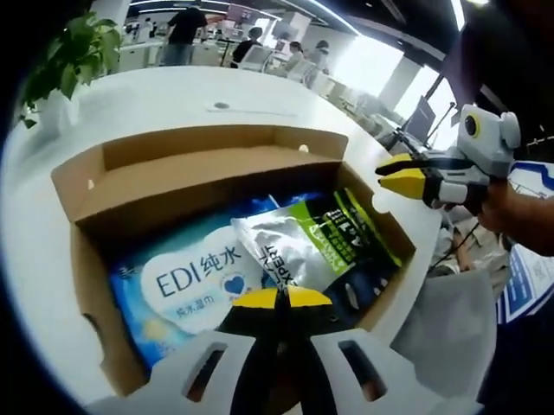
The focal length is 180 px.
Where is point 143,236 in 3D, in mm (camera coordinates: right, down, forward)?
(-116, 25, 117)

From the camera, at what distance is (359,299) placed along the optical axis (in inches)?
5.27

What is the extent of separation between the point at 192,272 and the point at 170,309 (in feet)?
0.12

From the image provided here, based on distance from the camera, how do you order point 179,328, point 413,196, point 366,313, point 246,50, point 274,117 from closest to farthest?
point 179,328 → point 366,313 → point 413,196 → point 274,117 → point 246,50

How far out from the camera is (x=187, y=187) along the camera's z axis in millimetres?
117

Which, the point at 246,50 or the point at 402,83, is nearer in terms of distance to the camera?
the point at 246,50

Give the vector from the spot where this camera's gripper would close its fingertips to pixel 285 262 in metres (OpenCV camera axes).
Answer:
(0.004, -0.009, 0.006)

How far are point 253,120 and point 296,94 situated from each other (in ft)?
1.58

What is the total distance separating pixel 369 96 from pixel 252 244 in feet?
16.74

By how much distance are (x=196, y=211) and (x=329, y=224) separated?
123 mm

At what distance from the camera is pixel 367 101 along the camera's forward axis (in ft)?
12.42

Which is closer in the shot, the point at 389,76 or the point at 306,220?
the point at 306,220

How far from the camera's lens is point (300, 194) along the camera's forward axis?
0.672ft

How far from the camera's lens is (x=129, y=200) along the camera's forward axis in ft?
0.30

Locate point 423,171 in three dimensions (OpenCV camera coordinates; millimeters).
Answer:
(143, -35, 144)

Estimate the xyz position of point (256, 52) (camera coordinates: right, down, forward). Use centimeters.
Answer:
(-36.3, -206.7, 179.3)

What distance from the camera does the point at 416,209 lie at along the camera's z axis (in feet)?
1.54

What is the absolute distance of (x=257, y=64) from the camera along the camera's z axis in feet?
6.64

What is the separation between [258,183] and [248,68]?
266.3 centimetres

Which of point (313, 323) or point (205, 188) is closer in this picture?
point (313, 323)

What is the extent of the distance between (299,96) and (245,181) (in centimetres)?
76.1

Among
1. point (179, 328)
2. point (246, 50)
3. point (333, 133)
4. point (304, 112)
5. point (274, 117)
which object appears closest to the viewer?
point (179, 328)

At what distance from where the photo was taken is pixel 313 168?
20.2 cm

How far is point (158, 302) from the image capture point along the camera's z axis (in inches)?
4.02

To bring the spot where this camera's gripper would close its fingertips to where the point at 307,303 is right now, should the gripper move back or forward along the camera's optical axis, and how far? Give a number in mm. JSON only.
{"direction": "back", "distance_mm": 43}

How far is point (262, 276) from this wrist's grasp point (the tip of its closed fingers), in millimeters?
22

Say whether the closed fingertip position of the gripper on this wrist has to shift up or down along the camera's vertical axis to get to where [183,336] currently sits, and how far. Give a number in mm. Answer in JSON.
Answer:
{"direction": "down", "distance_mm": 49}
